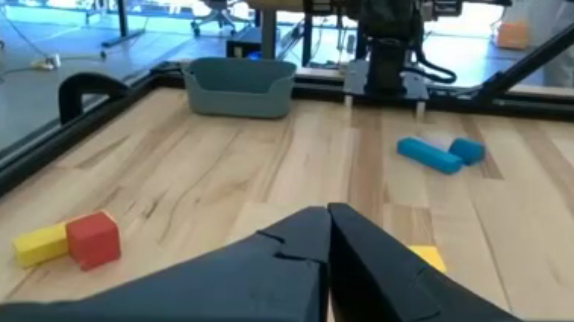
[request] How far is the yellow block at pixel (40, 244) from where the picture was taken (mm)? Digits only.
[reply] 374
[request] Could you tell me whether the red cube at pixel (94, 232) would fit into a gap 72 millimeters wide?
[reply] Yep
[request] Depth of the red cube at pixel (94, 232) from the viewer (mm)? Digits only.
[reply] 370
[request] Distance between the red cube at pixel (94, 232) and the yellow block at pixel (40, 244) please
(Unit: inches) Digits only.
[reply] 1.8
